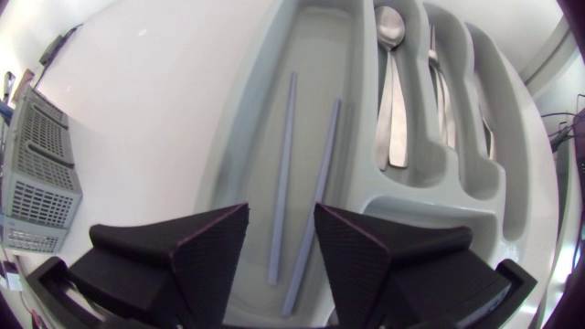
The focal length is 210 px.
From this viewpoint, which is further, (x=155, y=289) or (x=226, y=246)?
(x=226, y=246)

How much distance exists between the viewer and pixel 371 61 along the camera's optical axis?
0.126m

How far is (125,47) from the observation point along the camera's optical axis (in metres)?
0.249

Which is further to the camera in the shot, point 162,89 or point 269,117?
point 162,89

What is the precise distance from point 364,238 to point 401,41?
225 mm

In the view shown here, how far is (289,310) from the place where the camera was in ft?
0.384

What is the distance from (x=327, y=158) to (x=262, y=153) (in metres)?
0.050

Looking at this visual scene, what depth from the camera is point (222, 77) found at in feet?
0.640

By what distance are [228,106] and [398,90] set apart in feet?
0.495

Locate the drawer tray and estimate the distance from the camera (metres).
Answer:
(239, 119), 0.127 metres

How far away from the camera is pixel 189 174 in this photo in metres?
0.163

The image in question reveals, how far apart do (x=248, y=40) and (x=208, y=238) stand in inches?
8.47

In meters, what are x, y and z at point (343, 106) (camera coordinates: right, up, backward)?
(0.051, 0.041, -0.171)

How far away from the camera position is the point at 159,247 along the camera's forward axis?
0.047 metres

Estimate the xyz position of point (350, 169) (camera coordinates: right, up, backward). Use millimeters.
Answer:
(37, -9, -112)

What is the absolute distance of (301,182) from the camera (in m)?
0.153

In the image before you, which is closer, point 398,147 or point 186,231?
point 186,231

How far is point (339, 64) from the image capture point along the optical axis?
0.188m
